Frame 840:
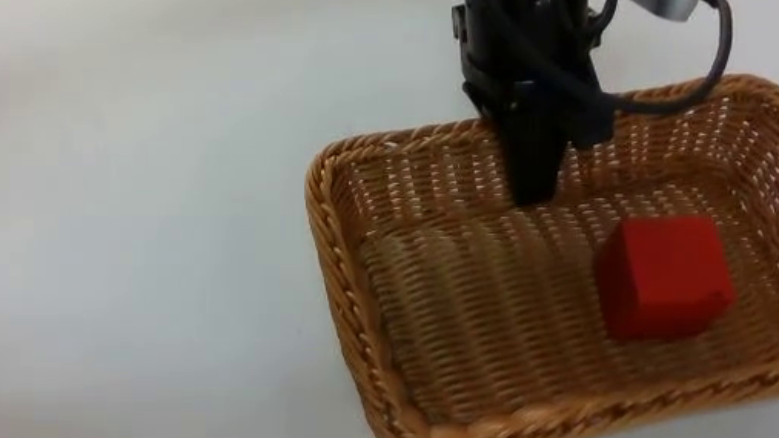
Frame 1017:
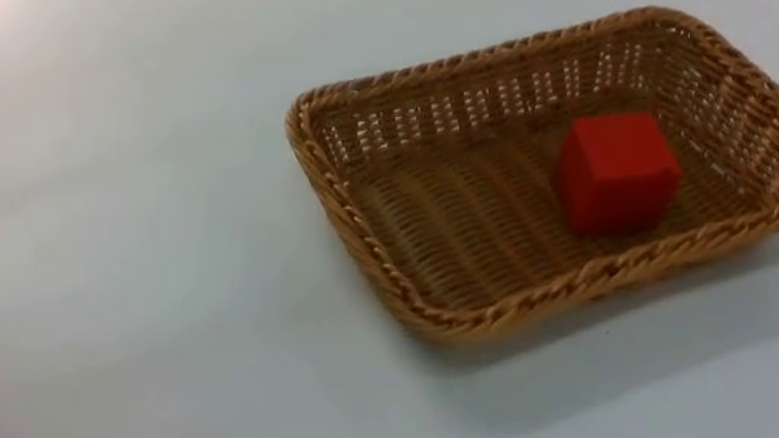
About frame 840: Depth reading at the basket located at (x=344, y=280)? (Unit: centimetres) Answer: 47.0cm.
